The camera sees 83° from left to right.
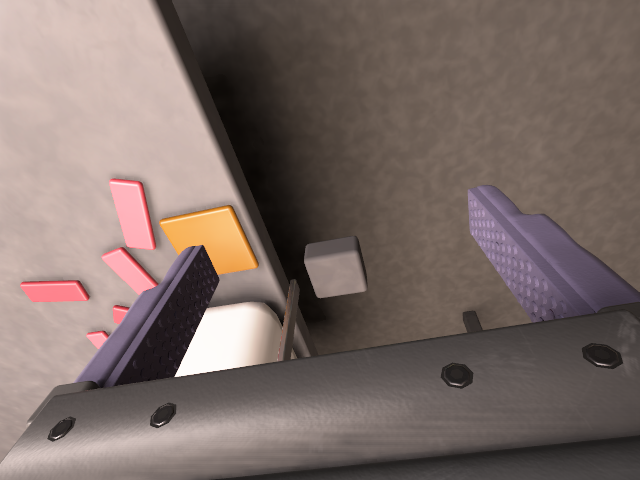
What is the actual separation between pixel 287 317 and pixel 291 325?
1.3 cm

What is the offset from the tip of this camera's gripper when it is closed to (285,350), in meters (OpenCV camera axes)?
(-0.051, 0.147, 0.322)

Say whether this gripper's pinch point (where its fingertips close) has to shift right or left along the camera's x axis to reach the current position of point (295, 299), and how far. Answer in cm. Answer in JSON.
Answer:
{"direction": "left", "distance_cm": 4.4}

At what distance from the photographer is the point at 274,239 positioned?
4.934ft

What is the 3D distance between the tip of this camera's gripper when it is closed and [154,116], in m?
0.442

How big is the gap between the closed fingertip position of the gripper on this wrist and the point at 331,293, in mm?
459

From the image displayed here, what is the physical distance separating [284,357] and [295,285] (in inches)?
5.35

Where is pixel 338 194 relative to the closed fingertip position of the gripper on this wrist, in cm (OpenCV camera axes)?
(6.5, -17.2, 121.0)

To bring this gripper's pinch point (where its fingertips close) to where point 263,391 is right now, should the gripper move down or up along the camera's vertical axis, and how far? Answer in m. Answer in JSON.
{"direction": "down", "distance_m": 0.027}

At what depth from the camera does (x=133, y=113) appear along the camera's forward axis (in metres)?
0.489

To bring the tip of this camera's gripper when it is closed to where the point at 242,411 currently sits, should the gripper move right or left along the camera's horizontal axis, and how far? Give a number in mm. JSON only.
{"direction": "left", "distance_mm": 19}

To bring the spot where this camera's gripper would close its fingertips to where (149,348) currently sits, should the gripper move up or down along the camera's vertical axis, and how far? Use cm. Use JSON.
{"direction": "down", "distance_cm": 3.4}

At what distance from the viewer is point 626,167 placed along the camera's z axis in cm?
124.6

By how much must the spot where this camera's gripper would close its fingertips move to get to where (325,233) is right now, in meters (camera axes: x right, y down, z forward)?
(0.017, -0.026, 1.321)

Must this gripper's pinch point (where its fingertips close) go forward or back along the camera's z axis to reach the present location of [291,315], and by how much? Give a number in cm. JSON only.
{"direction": "forward", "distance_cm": 37.4}

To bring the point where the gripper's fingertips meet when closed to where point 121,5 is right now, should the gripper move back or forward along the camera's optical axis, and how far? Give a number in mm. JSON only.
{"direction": "forward", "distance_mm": 262}

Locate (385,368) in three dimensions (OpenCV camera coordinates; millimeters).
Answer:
(11, 22, 60)

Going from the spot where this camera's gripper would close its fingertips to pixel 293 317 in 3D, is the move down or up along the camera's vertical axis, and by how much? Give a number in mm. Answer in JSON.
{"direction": "down", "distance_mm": 116}

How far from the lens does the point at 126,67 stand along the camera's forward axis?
45.4 cm
